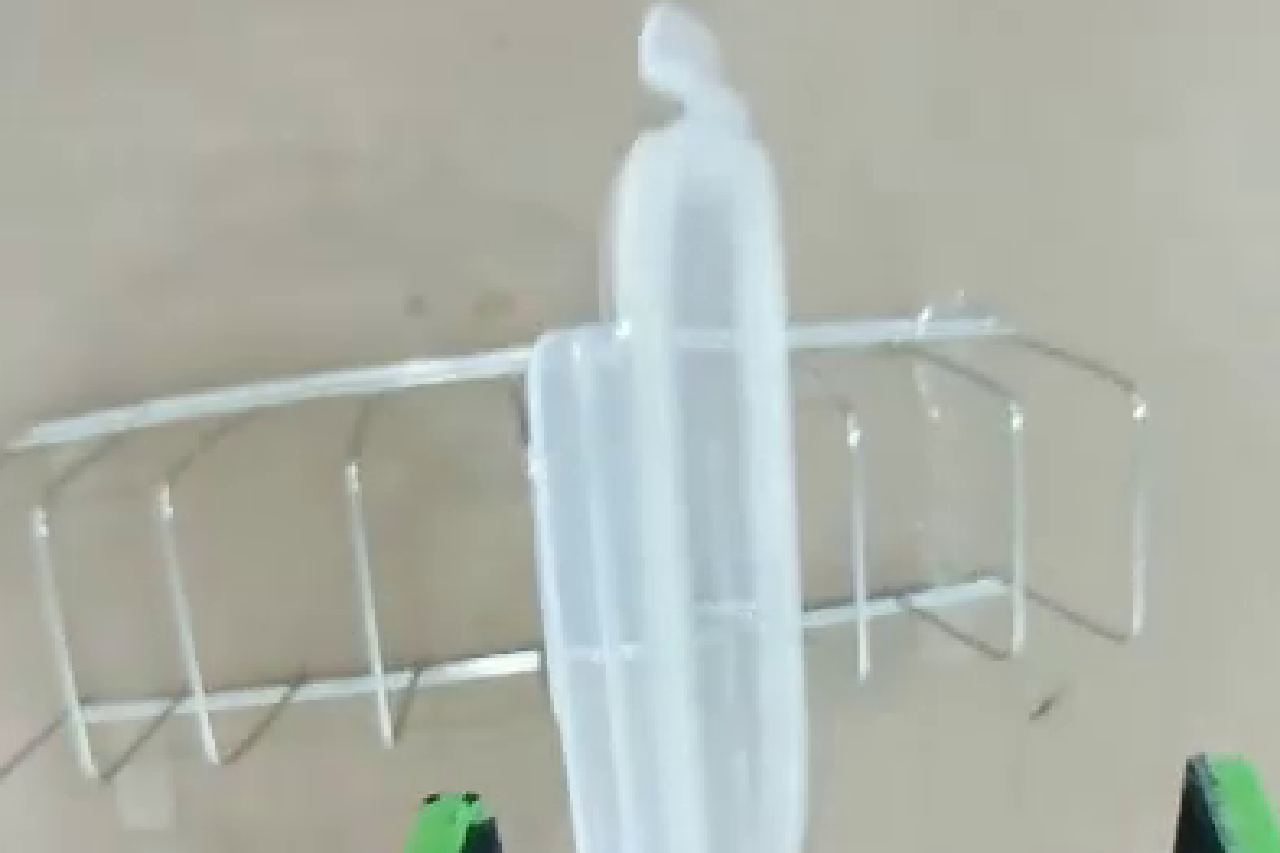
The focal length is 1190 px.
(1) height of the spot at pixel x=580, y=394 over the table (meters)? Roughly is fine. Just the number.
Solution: 0.16
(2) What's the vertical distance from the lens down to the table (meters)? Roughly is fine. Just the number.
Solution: 0.35
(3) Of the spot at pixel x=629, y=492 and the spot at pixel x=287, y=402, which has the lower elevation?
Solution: spot at pixel x=287, y=402
